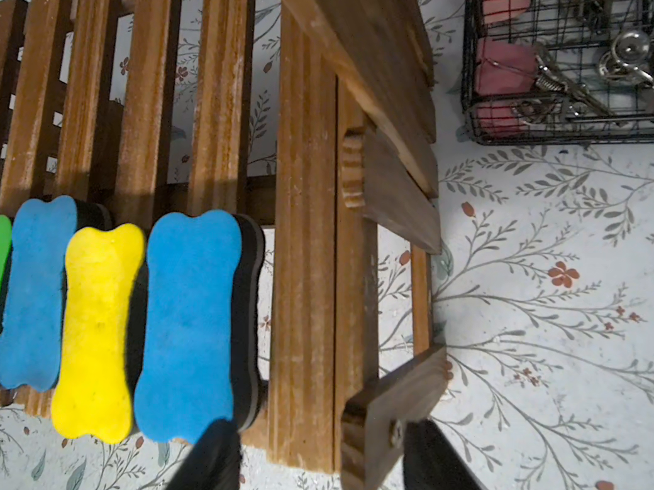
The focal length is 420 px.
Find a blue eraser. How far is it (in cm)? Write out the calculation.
Pixel: (199, 382)
Edges: (146, 324), (255, 328)
Apparent size = sqrt((255 - 146)^2 + (328 - 324)^2) = 109 px
Physical size: about 3.9 cm
Depth = focal length * physical size / apparent size = 420 * 3.9 / 109 = 15.0 cm
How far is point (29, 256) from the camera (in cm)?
17.9
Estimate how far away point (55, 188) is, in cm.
20.8
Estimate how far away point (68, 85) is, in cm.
22.0
